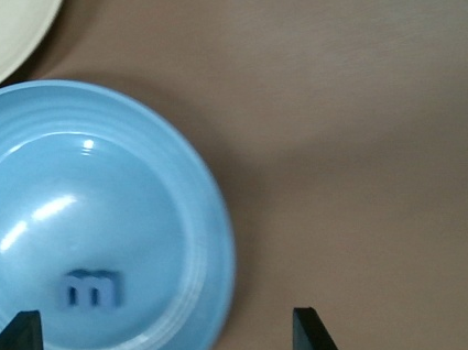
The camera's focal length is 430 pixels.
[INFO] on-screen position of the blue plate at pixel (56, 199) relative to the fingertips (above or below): Above.
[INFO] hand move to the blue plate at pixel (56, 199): Left by 2.9 in; up by 1.0 in; forward by 3.9 in.
